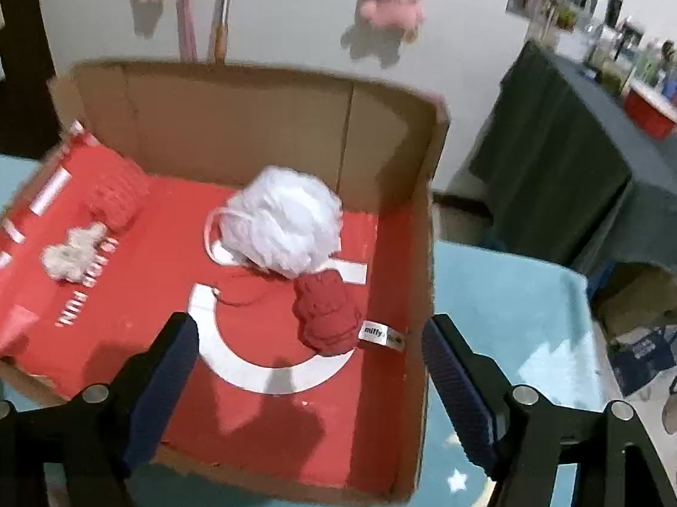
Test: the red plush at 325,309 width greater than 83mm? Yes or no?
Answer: No.
